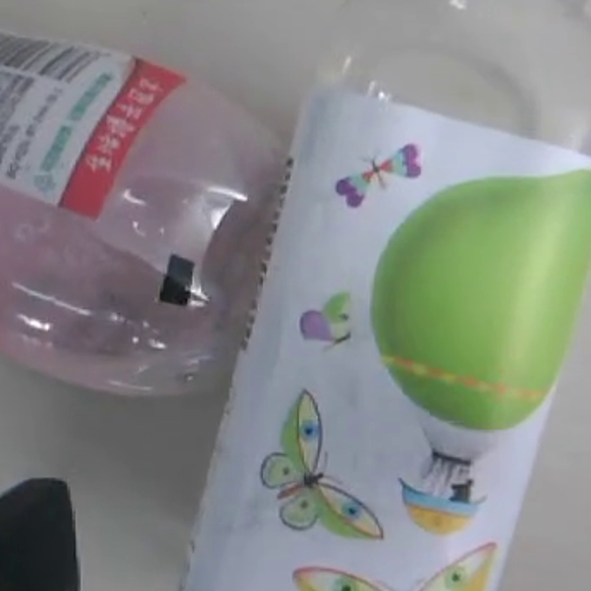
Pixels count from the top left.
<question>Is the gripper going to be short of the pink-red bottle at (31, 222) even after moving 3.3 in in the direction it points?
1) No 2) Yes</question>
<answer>1)</answer>
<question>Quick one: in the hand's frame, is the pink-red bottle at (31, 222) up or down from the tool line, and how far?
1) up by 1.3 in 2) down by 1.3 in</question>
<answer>1)</answer>
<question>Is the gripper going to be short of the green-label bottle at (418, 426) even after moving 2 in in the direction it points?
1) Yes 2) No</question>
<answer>2)</answer>
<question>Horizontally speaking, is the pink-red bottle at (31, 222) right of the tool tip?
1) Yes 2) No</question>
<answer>2)</answer>
